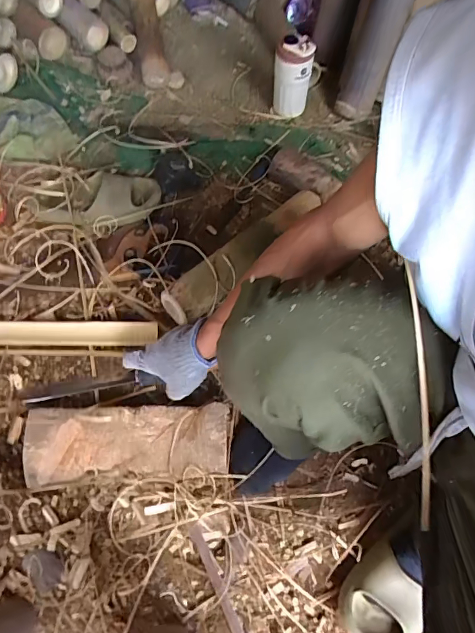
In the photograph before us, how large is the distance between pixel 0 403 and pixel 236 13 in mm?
1131

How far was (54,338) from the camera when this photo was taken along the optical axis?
722 mm

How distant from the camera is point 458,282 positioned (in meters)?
0.344

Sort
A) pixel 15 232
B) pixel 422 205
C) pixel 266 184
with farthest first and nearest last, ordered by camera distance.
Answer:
pixel 266 184 → pixel 15 232 → pixel 422 205

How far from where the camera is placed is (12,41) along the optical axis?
3.000ft

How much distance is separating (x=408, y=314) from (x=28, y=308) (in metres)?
0.651

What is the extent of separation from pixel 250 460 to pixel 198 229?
17.50 inches

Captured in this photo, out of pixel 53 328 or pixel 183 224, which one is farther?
pixel 183 224

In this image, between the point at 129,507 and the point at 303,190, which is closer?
the point at 129,507

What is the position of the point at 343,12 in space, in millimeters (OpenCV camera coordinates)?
(244, -700, 1004)

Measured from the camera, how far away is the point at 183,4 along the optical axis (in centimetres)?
114.4

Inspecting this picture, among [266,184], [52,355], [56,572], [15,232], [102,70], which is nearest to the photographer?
[56,572]

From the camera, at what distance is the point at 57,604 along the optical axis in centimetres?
59.3

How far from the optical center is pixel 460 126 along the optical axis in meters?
0.262

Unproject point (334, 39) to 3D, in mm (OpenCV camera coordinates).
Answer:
(229, -655, 1032)

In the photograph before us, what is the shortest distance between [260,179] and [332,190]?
0.148 m

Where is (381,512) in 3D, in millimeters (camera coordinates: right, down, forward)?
(217, 296, 659)

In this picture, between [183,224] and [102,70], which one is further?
[102,70]

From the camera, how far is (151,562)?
612 millimetres

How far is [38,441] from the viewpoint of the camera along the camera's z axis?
0.613m

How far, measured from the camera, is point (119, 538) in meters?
0.622

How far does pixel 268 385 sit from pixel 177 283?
44.8 centimetres

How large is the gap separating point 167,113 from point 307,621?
0.991 meters
